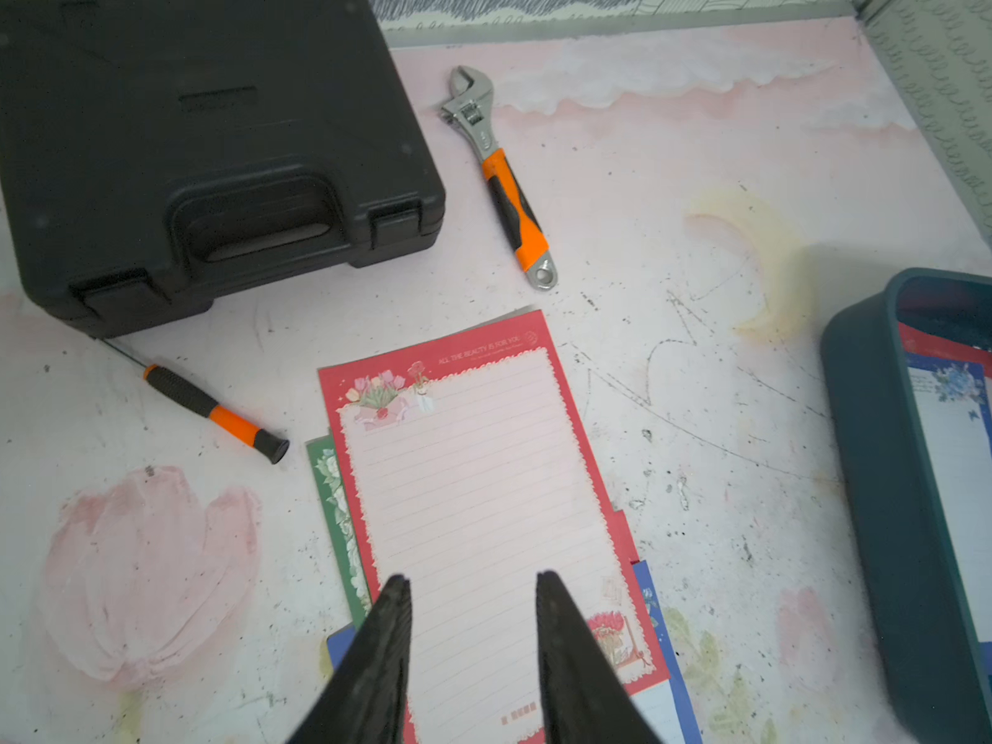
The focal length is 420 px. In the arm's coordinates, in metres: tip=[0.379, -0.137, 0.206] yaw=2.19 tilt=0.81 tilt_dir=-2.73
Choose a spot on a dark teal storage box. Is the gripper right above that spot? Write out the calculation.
Dark teal storage box: pixel (955, 706)
Going straight down, the gripper lands at: (414, 542)
Error right in the picture ~ 0.343 m
Error up in the picture ~ -0.093 m
Picture right, in the arm's axes = (cos(yaw), sin(yaw)) = (cos(2.19), sin(2.19)) = (-0.580, 0.814)
Picture up, in the arm's axes = (-sin(yaw), cos(yaw)) = (-0.814, -0.580)
Move = error right * picture right + error up * picture up = 0.343 * (-0.580, 0.814) + (-0.093) * (-0.814, -0.580) = (-0.123, 0.333) m
Target = tip + move = (0.379, -0.137) + (-0.123, 0.333) = (0.256, 0.196) m
Length of the move = sqrt((-0.123)**2 + 0.333**2) = 0.355 m
Lined up (within 0.02 m)? 0.355 >= 0.02, so no
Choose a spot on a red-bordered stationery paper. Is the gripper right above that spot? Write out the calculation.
Red-bordered stationery paper: pixel (476, 494)
Going straight down, the gripper lands at: (414, 542)
Error right in the picture ~ 0.042 m
Error up in the picture ~ 0.028 m
Picture right, in the arm's axes = (cos(yaw), sin(yaw)) = (cos(2.19), sin(2.19)) = (-0.580, 0.814)
Picture up, in the arm's axes = (-sin(yaw), cos(yaw)) = (-0.814, -0.580)
Move = error right * picture right + error up * picture up = 0.042 * (-0.580, 0.814) + 0.028 * (-0.814, -0.580) = (-0.047, 0.018) m
Target = tip + move = (0.379, -0.137) + (-0.047, 0.018) = (0.332, -0.119) m
Length of the move = sqrt((-0.047)**2 + 0.018**2) = 0.050 m
Lined up (within 0.02 m)? 0.050 >= 0.02, so no
